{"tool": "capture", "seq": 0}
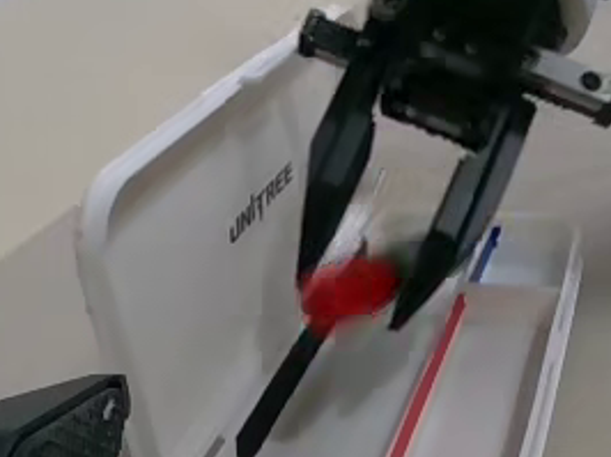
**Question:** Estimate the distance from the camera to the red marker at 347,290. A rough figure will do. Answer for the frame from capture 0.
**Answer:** 26 centimeters

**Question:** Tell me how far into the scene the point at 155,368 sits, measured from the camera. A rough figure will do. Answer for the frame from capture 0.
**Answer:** 23 centimeters

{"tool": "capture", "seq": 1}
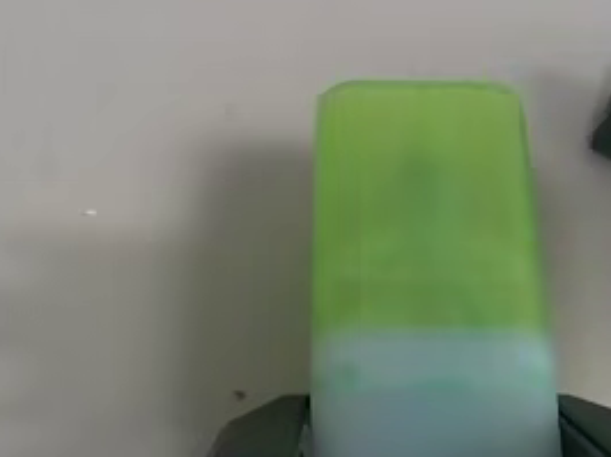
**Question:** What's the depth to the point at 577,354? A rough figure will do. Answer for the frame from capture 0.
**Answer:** 28 centimeters

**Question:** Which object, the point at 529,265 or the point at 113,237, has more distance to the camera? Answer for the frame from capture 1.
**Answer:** the point at 113,237

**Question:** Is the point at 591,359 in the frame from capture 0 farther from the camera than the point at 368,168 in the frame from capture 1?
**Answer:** yes

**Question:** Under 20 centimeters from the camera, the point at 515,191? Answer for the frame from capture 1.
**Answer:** yes

